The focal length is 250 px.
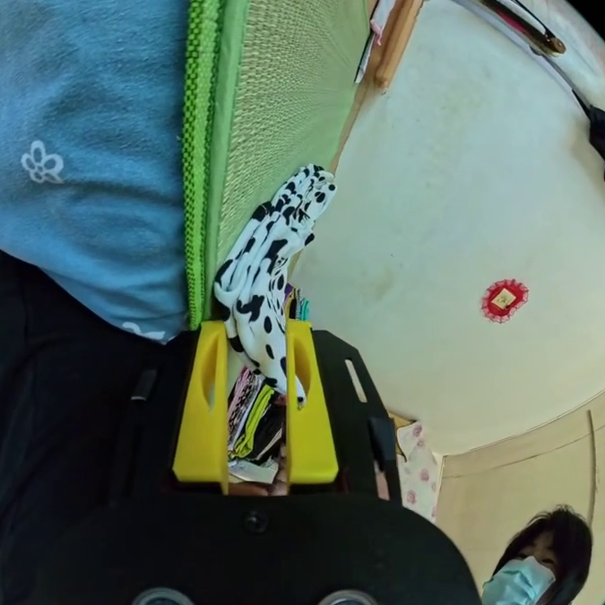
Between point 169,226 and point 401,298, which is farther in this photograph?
point 401,298

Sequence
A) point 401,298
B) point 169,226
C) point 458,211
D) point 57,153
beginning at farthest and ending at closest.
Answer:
point 401,298 > point 458,211 > point 169,226 > point 57,153

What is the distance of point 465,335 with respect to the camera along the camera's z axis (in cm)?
135.4

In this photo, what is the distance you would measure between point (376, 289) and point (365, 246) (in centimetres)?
26.4

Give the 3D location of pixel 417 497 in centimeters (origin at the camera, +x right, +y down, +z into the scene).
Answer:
(102.3, 152.8, 159.6)

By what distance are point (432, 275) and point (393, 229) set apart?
0.31 m

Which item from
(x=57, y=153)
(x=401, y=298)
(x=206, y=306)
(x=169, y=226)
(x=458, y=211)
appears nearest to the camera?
(x=57, y=153)

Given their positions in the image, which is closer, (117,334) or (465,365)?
(117,334)

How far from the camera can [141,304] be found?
0.525 ft

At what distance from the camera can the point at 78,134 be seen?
0.224 feet

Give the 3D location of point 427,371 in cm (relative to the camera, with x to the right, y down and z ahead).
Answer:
(87.9, 44.9, 163.2)

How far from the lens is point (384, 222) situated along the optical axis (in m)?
1.16

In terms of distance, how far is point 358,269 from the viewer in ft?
4.47

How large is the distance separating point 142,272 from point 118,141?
0.09 meters

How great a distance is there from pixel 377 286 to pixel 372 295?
6.9 cm

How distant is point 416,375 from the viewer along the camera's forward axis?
66.63 inches

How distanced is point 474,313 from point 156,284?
1.52 m

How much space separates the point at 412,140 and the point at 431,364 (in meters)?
1.32

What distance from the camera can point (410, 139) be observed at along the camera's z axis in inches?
35.45

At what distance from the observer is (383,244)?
4.031ft

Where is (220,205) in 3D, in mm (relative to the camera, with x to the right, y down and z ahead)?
(-46, -58, 139)

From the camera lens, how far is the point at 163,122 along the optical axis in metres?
0.08
